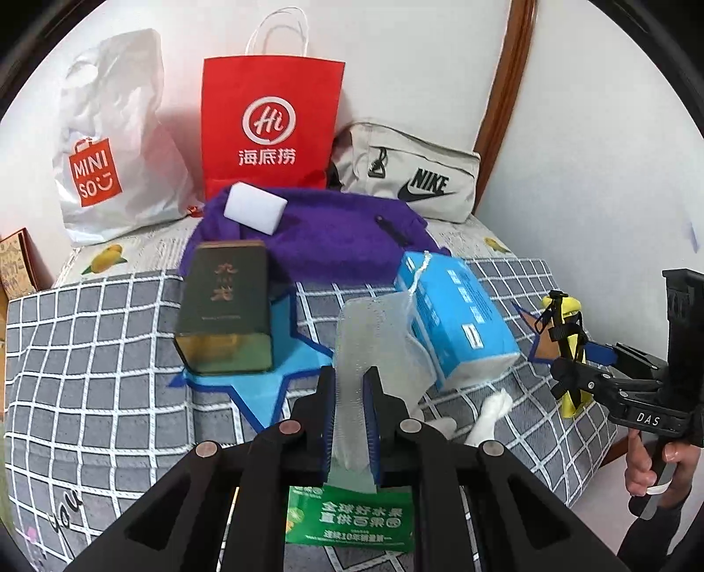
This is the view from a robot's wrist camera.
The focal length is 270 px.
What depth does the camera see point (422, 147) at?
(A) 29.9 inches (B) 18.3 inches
(B)

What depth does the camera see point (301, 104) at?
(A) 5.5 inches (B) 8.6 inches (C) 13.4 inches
(C)

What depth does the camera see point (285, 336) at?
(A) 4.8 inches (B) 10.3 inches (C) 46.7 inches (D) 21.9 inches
(B)

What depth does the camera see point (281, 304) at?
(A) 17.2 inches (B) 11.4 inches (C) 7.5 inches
(B)

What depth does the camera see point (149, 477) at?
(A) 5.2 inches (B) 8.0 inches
(A)

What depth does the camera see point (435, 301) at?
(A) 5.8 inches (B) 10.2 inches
(B)

